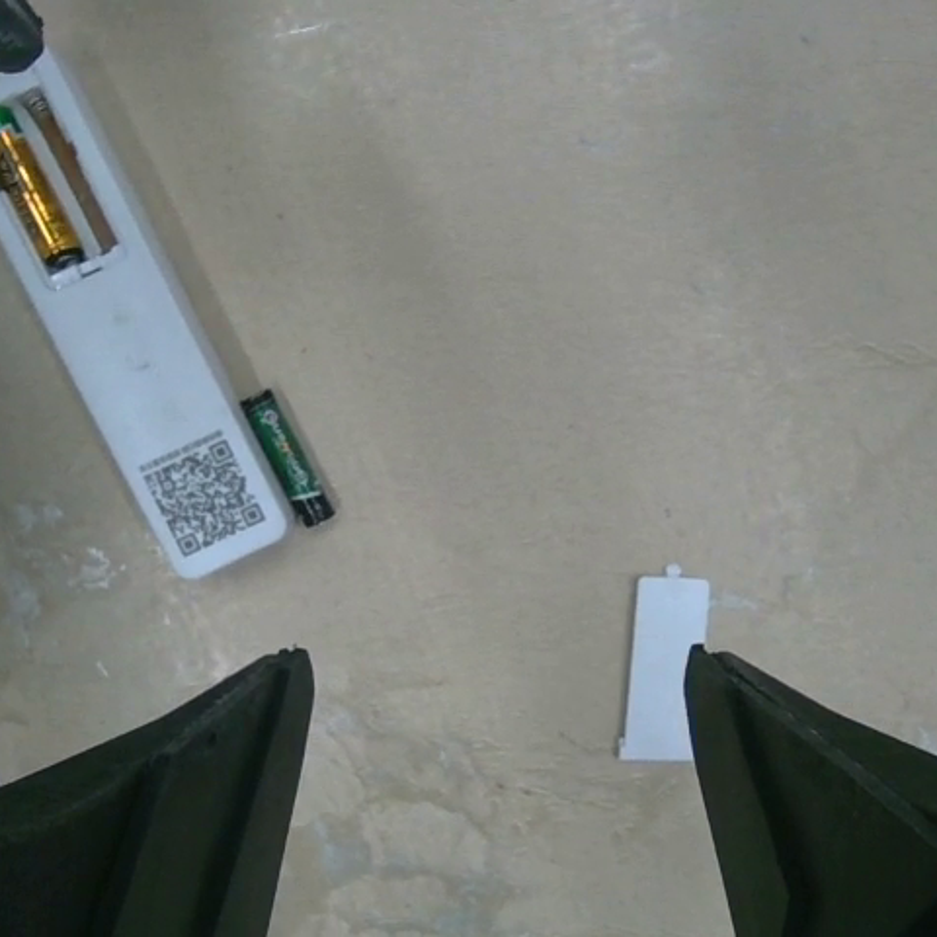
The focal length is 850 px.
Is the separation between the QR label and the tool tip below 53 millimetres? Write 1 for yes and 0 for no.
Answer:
0
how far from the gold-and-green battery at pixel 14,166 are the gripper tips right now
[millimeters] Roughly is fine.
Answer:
187 millimetres.
